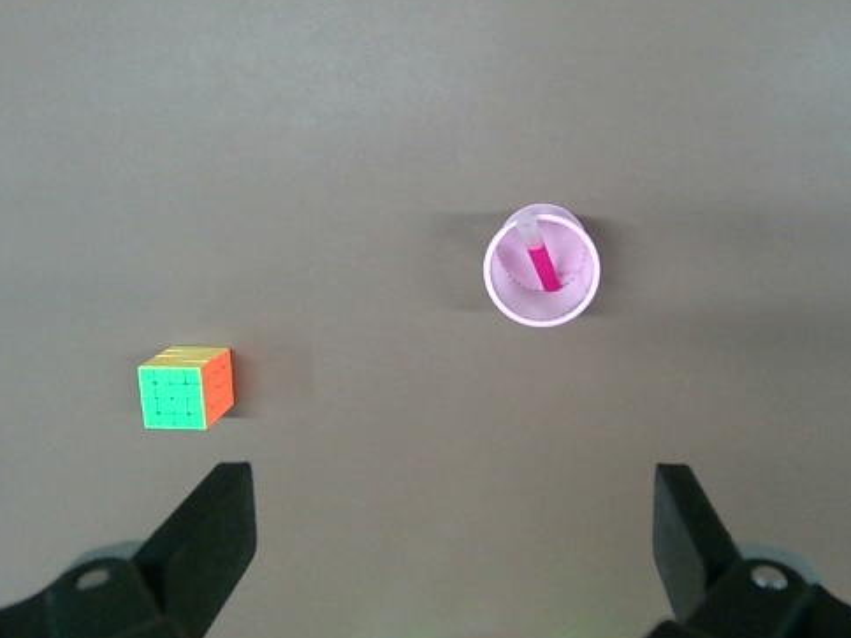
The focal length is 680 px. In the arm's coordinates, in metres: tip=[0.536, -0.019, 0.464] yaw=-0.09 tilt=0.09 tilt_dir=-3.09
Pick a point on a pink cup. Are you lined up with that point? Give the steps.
Pink cup: at (517, 294)
Going straight down, the gripper lands at: (533, 266)
Offset right in the picture ≈ -0.012 m
Offset up in the picture ≈ -0.019 m
Picture right, in the arm's axes = (cos(yaw), sin(yaw)) = (cos(-0.09), sin(-0.09)) = (0.996, -0.090)
Picture up, in the arm's axes = (-sin(yaw), cos(yaw)) = (0.090, 0.996)
Move = offset right × picture right + offset up × picture up = -0.012 × (0.996, -0.090) + (-0.019) × (0.090, 0.996) = (-0.014, -0.018) m
Target = tip + move = (0.536, -0.019) + (-0.014, -0.018) = (0.522, -0.037) m
Length of the move = √((-0.014)² + (-0.018)²) = 0.023 m
Lined up (within 0.02 m)? 0.023 ≥ 0.02, so no
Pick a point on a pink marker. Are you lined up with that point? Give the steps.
Pink marker: at (530, 225)
Going straight down, the gripper lands at: (533, 266)
Offset right in the picture ≈ 0.003 m
Offset up in the picture ≈ 0.044 m
Picture right, in the arm's axes = (cos(yaw), sin(yaw)) = (cos(-0.09), sin(-0.09)) = (0.996, -0.090)
Picture up, in the arm's axes = (-sin(yaw), cos(yaw)) = (0.090, 0.996)
Move = offset right × picture right + offset up × picture up = 0.003 × (0.996, -0.090) + 0.044 × (0.090, 0.996) = (0.007, 0.044) m
Target = tip + move = (0.536, -0.019) + (0.007, 0.044) = (0.543, 0.025) m
Length of the move = √(0.007² + 0.044²) = 0.045 m
Lined up (within 0.02 m)? 0.045 ≥ 0.02, so no
